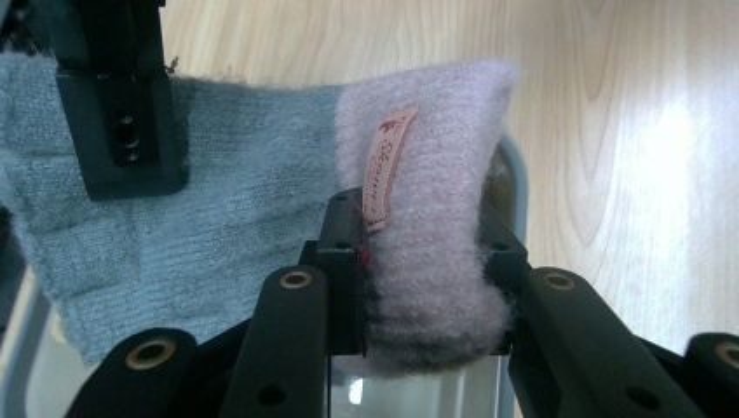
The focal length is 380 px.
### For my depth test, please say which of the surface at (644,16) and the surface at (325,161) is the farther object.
Farther: the surface at (644,16)

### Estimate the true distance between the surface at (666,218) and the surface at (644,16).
Estimated: 12.5cm.

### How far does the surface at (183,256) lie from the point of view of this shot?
Roughly 11.7cm from the viewpoint.

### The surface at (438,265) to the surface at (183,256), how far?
Straight line: 8.2cm.

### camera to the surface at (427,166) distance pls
Roughly 8.6cm from the viewpoint.

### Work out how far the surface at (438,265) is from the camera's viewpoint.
The depth is 7.9cm.

